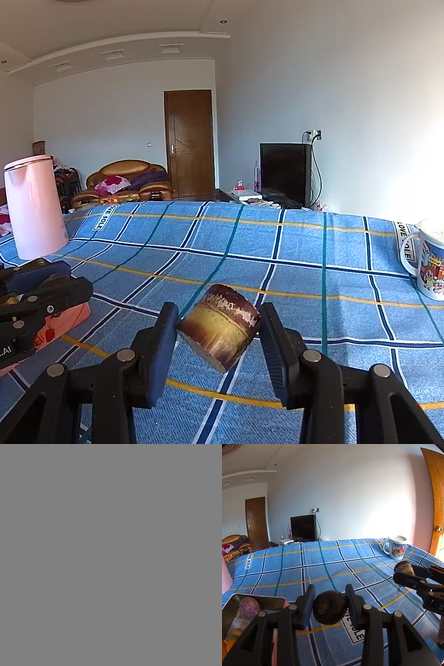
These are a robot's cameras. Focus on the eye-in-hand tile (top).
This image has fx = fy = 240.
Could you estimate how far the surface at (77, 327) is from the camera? 8.7 inches.
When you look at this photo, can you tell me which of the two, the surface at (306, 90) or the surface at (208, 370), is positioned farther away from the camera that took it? The surface at (306, 90).
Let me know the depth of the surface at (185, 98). 160.5 inches.
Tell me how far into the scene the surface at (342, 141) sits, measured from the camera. 53.0 inches.
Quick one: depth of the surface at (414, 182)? 34.1 inches.
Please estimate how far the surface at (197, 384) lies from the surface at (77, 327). 6.2 inches.
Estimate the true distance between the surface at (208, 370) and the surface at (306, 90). 76.7 inches.
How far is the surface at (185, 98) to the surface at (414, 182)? 163.3 inches.
